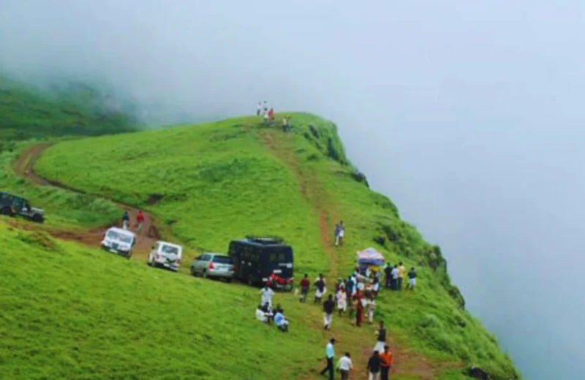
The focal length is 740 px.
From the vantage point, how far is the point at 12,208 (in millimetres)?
65938

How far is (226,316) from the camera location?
38125 millimetres

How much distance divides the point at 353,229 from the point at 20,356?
160 feet

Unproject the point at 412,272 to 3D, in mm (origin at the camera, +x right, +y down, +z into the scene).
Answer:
(8717, 5998, 54156)

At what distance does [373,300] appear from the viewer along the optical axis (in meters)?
47.6

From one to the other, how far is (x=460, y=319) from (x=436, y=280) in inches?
490

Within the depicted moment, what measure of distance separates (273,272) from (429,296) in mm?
11922

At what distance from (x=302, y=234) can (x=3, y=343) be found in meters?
43.8

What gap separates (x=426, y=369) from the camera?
1534 inches

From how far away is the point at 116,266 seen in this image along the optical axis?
4097 centimetres

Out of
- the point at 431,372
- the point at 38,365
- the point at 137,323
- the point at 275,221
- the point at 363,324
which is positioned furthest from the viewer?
the point at 275,221

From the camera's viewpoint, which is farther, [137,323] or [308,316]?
[308,316]

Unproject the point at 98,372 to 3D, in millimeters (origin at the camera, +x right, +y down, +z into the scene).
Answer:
(-7041, 6616, 26938)

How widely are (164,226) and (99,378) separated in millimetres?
51708

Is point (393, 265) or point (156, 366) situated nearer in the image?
point (156, 366)

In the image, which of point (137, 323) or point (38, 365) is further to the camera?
point (137, 323)

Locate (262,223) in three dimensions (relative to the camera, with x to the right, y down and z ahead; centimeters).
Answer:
(-295, 331, 7400)

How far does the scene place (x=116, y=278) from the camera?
37781 mm

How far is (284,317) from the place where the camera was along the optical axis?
1572 inches

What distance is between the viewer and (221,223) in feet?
249

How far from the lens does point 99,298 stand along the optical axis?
1328 inches

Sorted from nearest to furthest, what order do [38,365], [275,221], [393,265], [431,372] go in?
[38,365] < [431,372] < [393,265] < [275,221]

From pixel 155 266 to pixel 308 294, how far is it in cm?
1071
